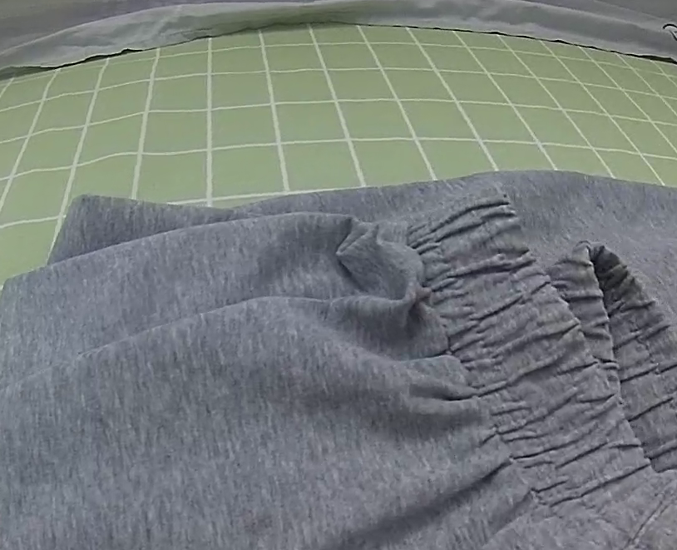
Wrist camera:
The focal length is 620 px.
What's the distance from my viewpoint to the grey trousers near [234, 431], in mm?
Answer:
~188mm
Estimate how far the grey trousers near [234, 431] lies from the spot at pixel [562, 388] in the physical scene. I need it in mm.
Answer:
~108mm
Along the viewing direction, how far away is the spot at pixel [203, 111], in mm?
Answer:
~376mm
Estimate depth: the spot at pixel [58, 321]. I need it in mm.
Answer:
~217mm
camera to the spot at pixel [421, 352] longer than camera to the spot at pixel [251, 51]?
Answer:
No
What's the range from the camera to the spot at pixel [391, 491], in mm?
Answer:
~181mm
